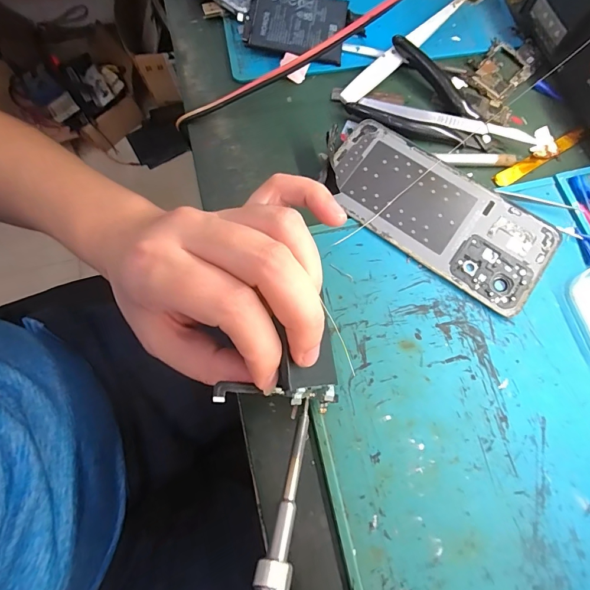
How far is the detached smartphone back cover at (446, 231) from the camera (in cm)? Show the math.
Edges: (334, 155), (540, 278)
Actual size ≈ 16.3 cm
Size in the image = sqrt((540 - 334)^2 + (278 - 155)^2) = 240 px
Focal length ≈ 360 px
Distance = focal length * actual size / size in the image = 360 * 16.3 / 240 = 24.4 cm
